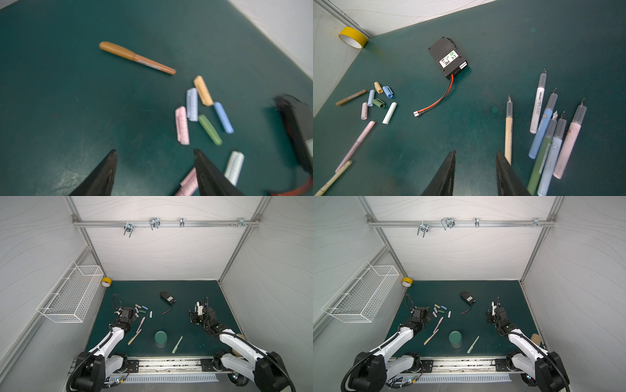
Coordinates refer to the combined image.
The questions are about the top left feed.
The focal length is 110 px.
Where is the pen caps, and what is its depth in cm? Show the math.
Location: (192, 104)
Edge pixels: (191, 88), (192, 121)
Apparent size = sqrt((192 - 191)^2 + (121 - 88)^2) = 33 px
True size ≈ 5.8 cm
Depth = focal length * true size / apparent size = 110 * 5.8 / 33 = 19.3 cm
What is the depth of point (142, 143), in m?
0.171
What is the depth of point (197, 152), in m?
0.091
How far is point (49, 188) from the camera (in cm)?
13.0
